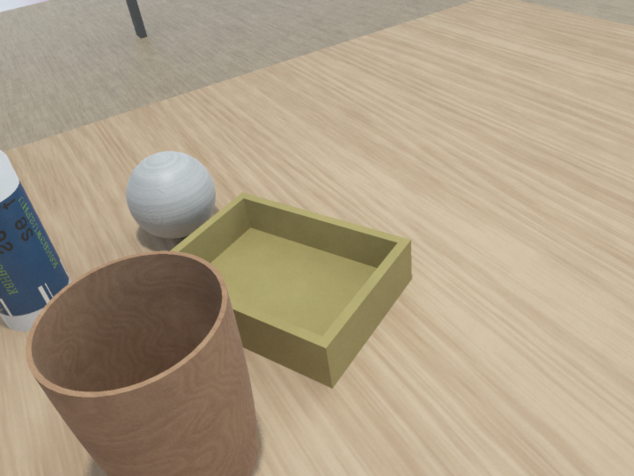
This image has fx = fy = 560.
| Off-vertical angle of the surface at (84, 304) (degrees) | 0 |
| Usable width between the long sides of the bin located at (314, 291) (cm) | 8.8 |
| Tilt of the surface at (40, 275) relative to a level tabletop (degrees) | 90 |
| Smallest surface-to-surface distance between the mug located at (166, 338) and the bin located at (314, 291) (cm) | 3.1 |
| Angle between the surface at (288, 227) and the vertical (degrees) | 0 |
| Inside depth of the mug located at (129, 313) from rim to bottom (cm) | 9.8 |
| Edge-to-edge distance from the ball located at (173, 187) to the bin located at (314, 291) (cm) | 1.7 |
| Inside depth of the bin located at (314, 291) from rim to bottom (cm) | 2.7 |
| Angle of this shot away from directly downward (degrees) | 53 |
